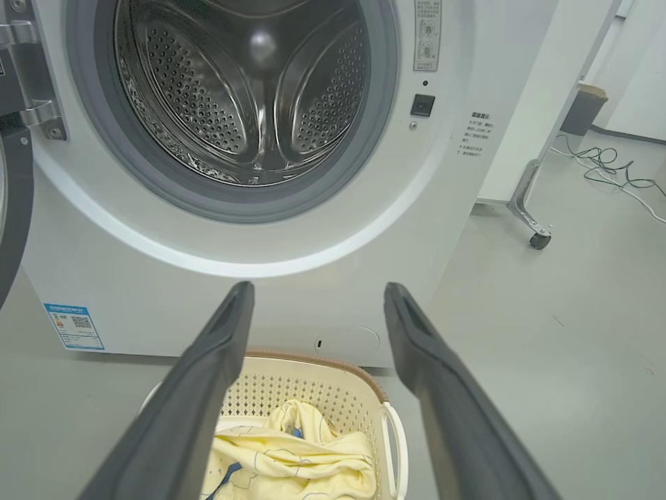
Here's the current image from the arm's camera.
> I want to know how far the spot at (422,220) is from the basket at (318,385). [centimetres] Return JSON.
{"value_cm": 27.5}
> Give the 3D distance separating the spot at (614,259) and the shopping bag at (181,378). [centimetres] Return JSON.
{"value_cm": null}
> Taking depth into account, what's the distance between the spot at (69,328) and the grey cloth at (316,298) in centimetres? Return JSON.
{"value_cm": null}
